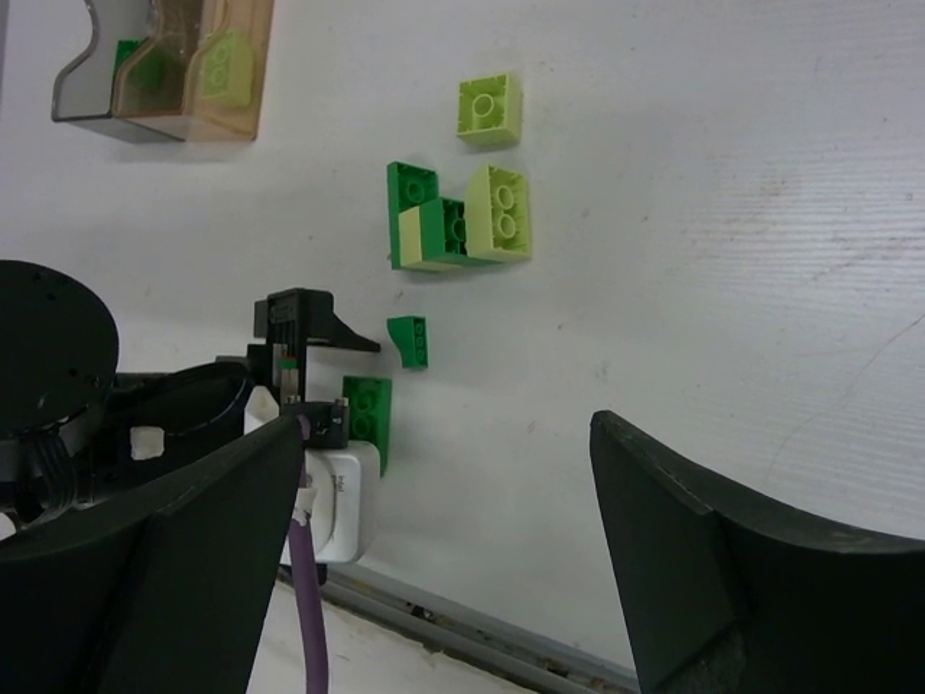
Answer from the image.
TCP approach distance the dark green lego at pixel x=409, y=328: 15.2 cm.
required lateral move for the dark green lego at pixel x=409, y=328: Left.
